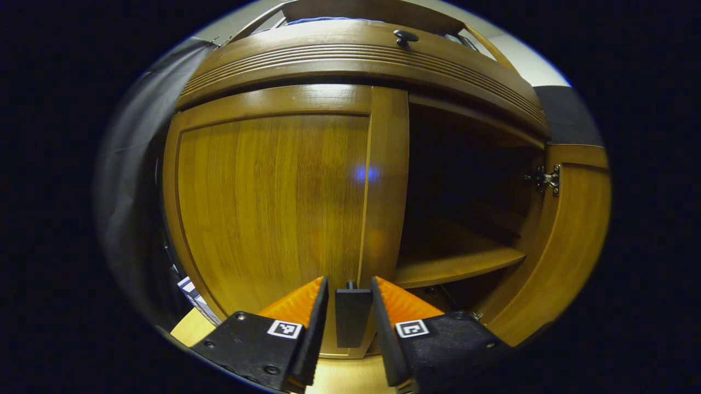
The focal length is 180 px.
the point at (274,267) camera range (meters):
0.17
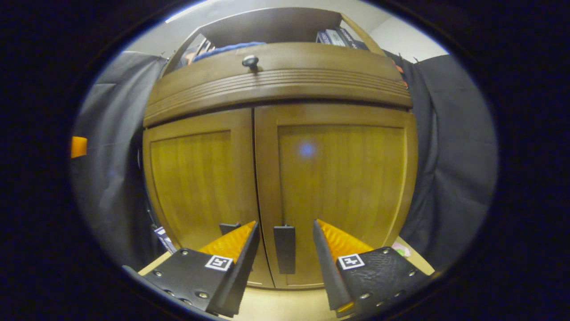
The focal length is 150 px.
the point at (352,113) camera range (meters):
0.16
